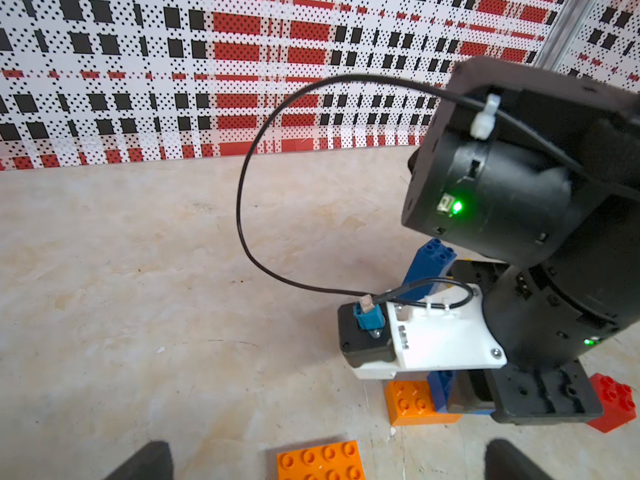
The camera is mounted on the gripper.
offset from gripper axis to the orange brick @ (321, 474) ... left: 0 cm, down: 14 cm
the orange brick @ (321, 474) along-axis distance ahead of gripper ... 9 cm
